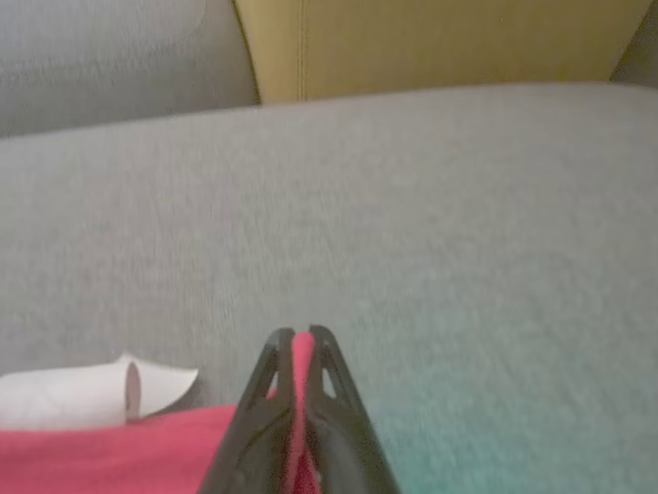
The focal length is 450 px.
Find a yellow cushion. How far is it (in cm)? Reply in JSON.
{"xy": [390, 15], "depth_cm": 29.6}
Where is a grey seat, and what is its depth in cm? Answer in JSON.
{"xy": [584, 270], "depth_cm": 16.2}
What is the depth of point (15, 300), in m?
0.150
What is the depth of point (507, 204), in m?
0.183
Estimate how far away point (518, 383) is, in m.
0.134
